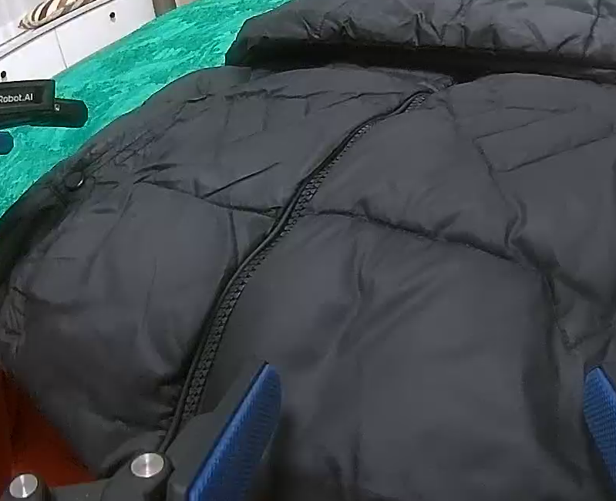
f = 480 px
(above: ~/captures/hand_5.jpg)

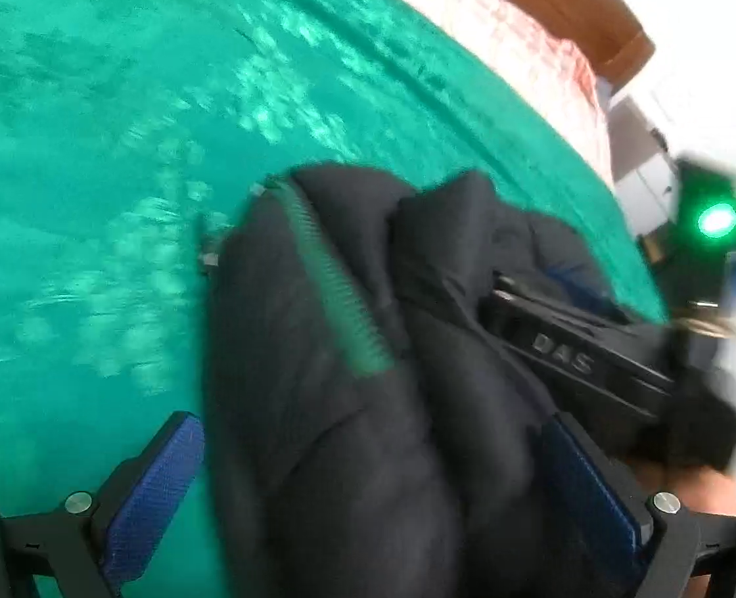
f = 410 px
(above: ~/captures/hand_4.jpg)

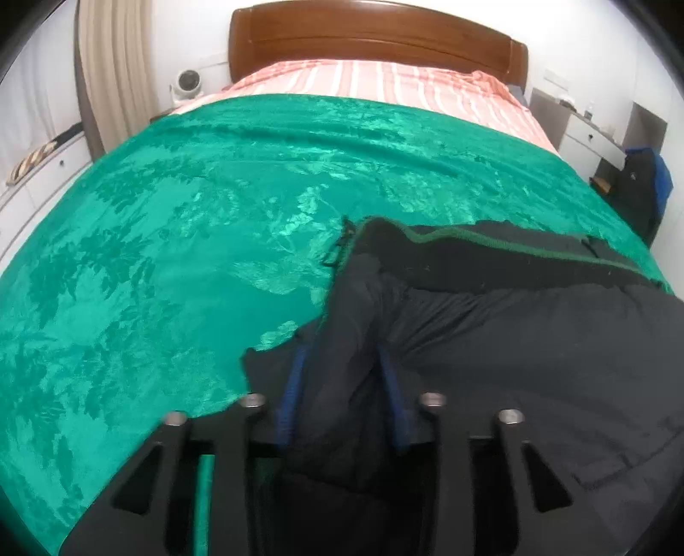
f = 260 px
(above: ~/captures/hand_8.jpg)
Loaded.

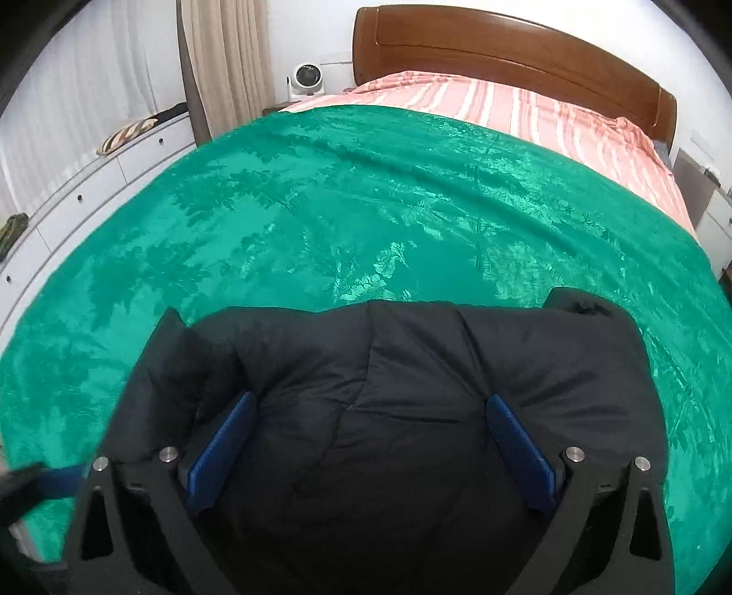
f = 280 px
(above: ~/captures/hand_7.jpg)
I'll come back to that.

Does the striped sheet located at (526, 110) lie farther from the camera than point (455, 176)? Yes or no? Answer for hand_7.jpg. yes
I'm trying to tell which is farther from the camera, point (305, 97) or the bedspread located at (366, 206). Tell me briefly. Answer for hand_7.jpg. Looks like point (305, 97).
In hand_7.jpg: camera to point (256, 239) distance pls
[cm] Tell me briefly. Maybe 27.4 cm.
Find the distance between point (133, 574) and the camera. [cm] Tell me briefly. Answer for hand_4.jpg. Maybe 5.7 cm.
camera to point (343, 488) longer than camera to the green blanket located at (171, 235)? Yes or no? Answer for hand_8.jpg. no
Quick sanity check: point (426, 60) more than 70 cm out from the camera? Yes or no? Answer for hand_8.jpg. yes
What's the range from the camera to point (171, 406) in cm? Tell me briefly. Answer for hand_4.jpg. Maybe 14.2 cm.
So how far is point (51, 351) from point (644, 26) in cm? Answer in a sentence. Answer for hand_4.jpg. I get 223.8 cm.
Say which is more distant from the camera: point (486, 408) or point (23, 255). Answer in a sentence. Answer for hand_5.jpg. My answer is point (23, 255).
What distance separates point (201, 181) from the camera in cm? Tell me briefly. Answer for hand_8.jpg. 28.8 cm, roughly.
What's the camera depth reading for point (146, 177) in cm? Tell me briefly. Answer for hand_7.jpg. Close to 112.0 cm.
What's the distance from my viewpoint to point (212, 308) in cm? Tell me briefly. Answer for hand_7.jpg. Around 21.6 cm.
